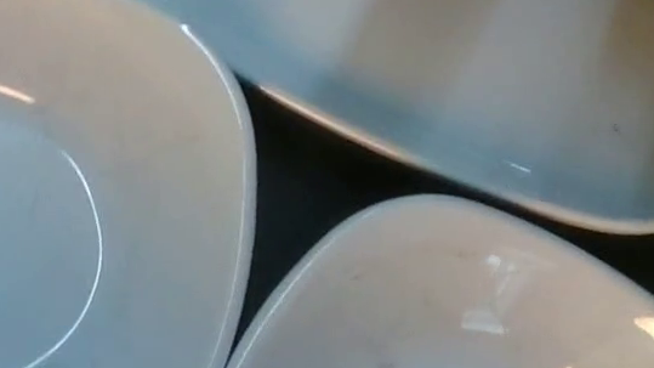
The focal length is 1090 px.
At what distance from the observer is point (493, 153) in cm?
28.5

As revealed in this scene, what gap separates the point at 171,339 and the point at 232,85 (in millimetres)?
58

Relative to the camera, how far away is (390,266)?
25.9 cm

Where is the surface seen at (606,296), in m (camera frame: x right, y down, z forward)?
(0.065, 0.027, 0.265)

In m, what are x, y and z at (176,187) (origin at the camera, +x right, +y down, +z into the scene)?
(-0.034, 0.001, 0.245)

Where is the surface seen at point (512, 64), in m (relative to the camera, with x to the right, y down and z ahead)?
(0.048, -0.031, 0.295)

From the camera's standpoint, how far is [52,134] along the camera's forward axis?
9.86 inches

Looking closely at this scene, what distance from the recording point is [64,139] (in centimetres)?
25.1

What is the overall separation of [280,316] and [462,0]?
0.339 feet

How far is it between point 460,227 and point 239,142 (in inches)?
2.26

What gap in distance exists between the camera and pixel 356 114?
0.910 feet

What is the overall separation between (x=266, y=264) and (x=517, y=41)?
93mm

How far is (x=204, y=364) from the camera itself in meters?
0.237

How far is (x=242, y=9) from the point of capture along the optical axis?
0.908 feet

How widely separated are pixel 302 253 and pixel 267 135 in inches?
1.20

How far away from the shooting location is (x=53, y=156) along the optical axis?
250 millimetres

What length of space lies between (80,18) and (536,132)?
4.76 inches

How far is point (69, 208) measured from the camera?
0.247 m
